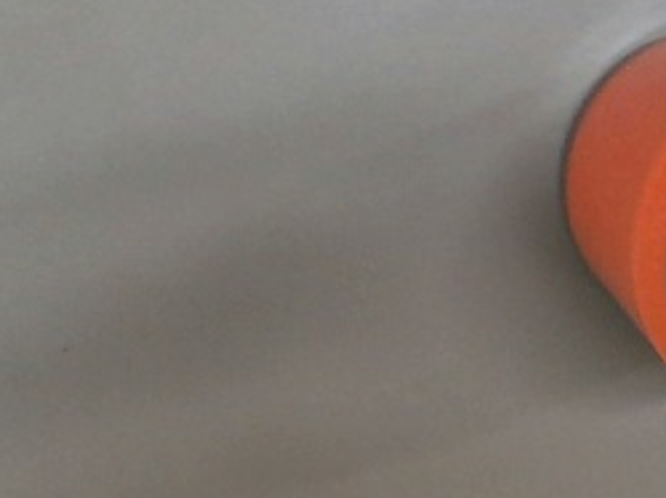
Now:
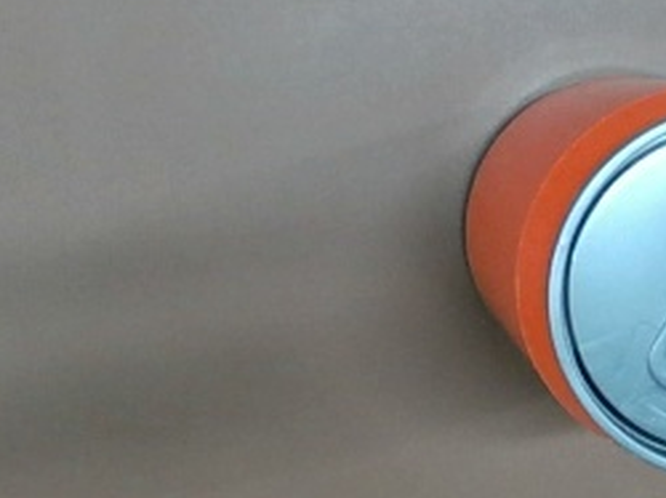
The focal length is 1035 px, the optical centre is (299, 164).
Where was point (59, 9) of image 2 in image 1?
[122, 14]
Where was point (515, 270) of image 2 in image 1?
[631, 259]
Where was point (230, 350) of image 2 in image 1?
[333, 343]
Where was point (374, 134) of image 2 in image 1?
[460, 110]
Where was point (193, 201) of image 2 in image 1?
[279, 196]
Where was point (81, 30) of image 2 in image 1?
[146, 34]
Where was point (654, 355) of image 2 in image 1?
out of view
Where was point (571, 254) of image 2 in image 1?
out of view
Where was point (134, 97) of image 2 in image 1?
[208, 97]
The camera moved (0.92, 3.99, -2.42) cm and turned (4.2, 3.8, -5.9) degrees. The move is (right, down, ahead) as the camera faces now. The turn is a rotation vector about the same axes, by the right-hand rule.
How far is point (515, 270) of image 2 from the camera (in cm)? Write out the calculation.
Match in image 1: (631, 259)
Lens distortion: small
Corrected for the turn = (631, 259) rotated by (-4.2, -3.8, 5.9) degrees = (545, 364)
Parallax in y = 364 − 270 = 94 px
Pixels from centre = 364 − 164 = 200 px
Depth = (focal length × move down − pixels from centre × move ahead) / parallax = (1035 × 3.99 − 200 × (-2.42)) / 94 = (4129.65 − (-484)) / 94 = 4613.65 / 94 = 49.1 cm
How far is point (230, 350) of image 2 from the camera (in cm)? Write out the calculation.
Match in image 1: (333, 343)
Lens distortion: small
Corrected for the turn = (333, 343) rotated by (-4.2, -3.8, 5.9) degrees = (242, 421)
Parallax in y = 421 − 350 = 71 px
Pixels from centre = 421 − 164 = 257 px
Depth = (focal length × move down − pixels from centre × move ahead) / parallax = (1035 × 3.99 − 257 × (-2.42)) / 71 = (4129.65 − (-621.94)) / 71 = 4751.59 / 71 = 66.9 cm
